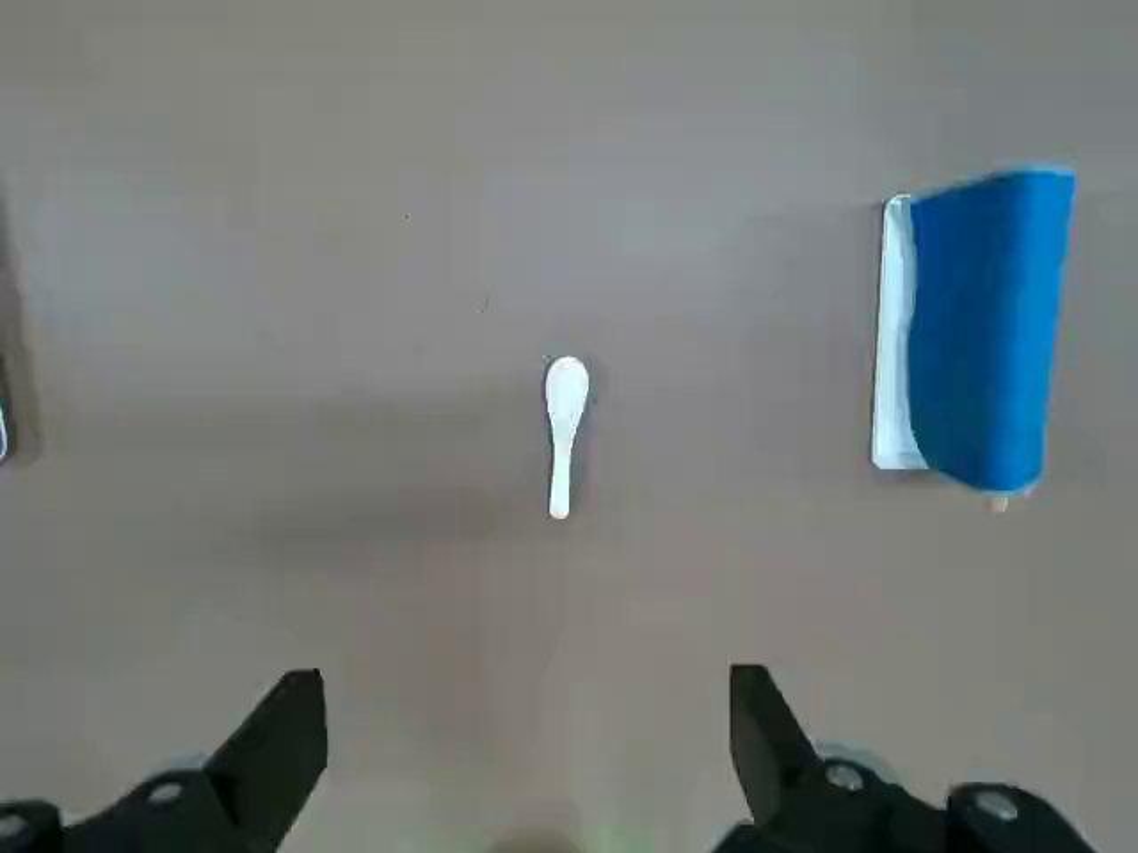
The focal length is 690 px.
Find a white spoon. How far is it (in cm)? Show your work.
Position in the image: (566, 381)
Opposite edges: (567, 358), (567, 516)
Apparent size = 516 − 358 = 158 px
Real size ≈ 14.3 cm
Depth = focal length × real size / apparent size = 690 × 14.3 / 158 = 62.4 cm
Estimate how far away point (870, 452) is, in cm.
62.8
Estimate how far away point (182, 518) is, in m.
0.627
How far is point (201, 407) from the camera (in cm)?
60.8
